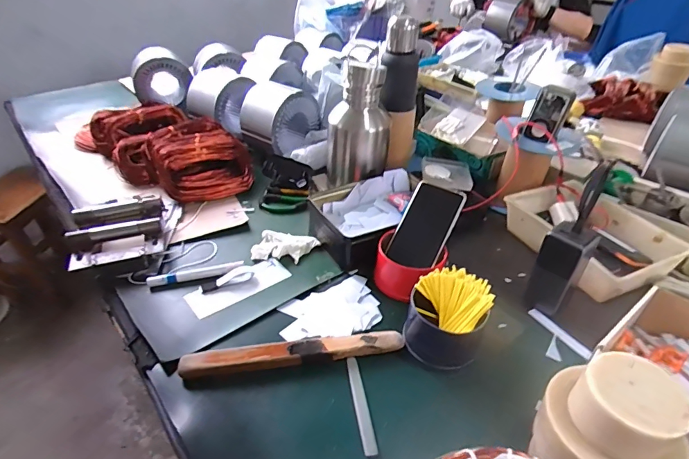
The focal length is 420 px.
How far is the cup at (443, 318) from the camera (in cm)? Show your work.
Opposite edges: (462, 267), (428, 366)
True span ≈ 13.4 cm
Span in pixels = √((462 - 428)² + (366 - 267)²) = 105 px
Depth = focal length · true span / span in pixels = 420 · 13.4 / 105 = 53.6 cm
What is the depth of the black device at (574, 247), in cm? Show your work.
Opposite edges: (613, 161), (530, 308)
True span ≈ 22.5 cm
Span in pixels = √((613 - 530)² + (308 - 161)²) = 169 px
Depth = focal length · true span / span in pixels = 420 · 22.5 / 169 = 55.9 cm
